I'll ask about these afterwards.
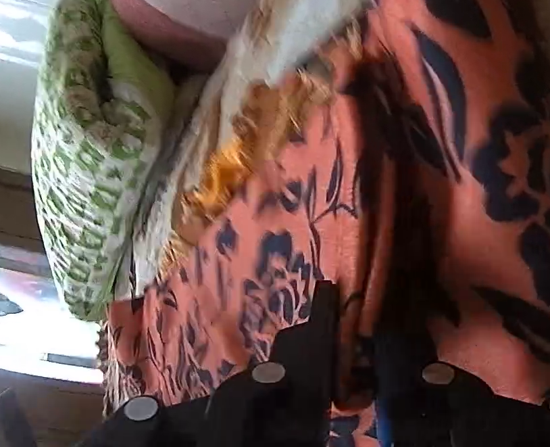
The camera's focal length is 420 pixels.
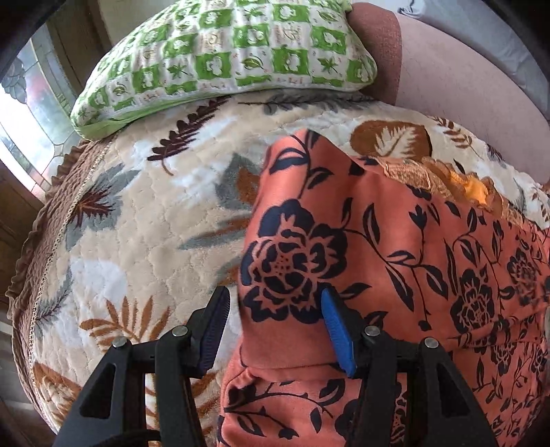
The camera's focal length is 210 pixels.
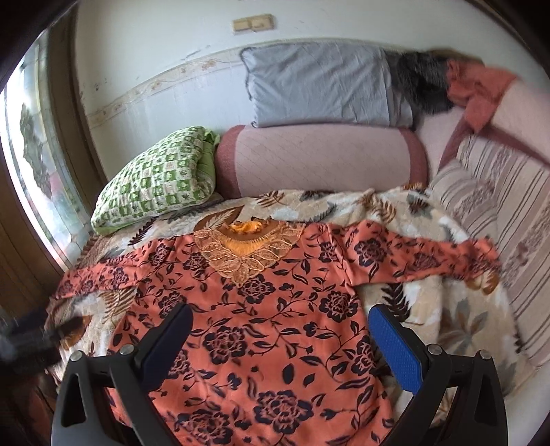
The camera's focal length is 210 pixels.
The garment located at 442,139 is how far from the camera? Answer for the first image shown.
approximately 9.4 cm
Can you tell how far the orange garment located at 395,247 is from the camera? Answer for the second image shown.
approximately 13.3 cm
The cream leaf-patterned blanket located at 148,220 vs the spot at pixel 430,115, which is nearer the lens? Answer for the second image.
the cream leaf-patterned blanket located at 148,220
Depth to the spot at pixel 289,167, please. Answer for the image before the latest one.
approximately 13.6 cm
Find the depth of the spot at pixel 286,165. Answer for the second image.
approximately 13.7 cm
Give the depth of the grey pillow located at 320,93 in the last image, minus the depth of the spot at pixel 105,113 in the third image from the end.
18.9 cm
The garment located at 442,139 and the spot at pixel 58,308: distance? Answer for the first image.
approximately 126.0 cm
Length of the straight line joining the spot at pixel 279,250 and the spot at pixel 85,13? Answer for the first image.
approximately 56.7 cm
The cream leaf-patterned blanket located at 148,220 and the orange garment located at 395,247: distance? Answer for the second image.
approximately 22.0 cm
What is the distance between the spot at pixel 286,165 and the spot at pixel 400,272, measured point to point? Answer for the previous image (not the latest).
approximately 10.8 cm
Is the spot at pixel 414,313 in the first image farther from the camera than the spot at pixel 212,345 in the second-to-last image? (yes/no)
yes
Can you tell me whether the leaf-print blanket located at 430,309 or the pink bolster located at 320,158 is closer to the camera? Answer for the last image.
the leaf-print blanket
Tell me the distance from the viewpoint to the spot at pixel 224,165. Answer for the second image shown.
approximately 20.4 cm
